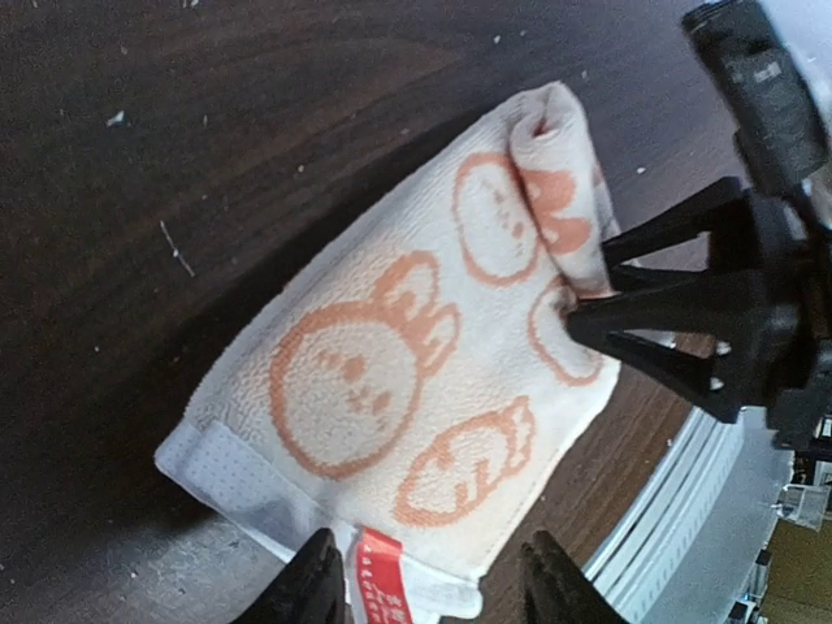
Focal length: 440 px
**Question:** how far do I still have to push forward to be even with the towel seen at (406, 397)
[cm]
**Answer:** 4.6

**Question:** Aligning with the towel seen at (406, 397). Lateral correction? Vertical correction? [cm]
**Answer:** 0.8 to the left, then 1.4 up

